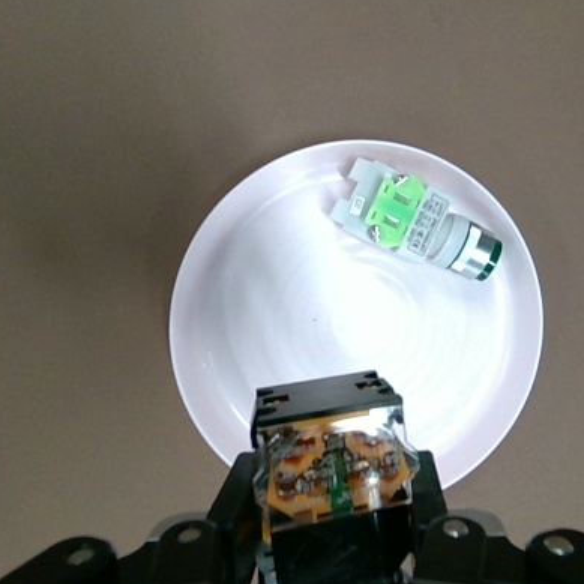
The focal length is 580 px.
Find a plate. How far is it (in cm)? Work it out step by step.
Location: (281, 298)
Endpoints: (174, 288), (541, 328)
Size in pixels = √((541 − 174)² + (328 − 288)²) = 369 px
Actual size ≈ 18.3 cm
Depth = focal length × actual size / size in pixels = 580 × 18.3 / 369 = 28.8 cm
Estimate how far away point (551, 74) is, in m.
0.309
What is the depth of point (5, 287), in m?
0.275
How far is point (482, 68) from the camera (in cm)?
30.4
